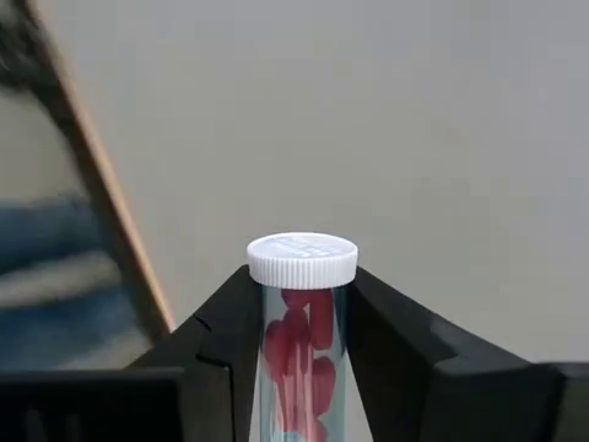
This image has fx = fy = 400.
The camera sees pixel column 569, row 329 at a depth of 18.1 centimeters.
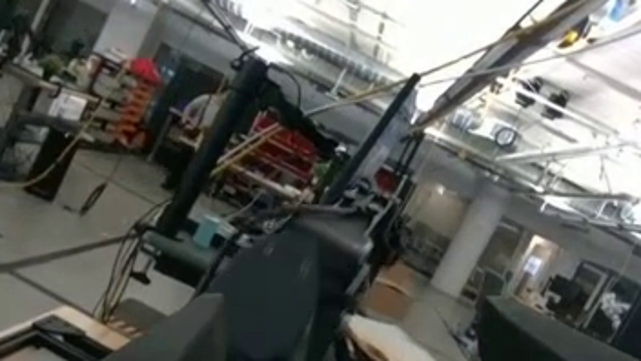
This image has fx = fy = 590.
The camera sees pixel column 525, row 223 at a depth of 490.4 centimeters.
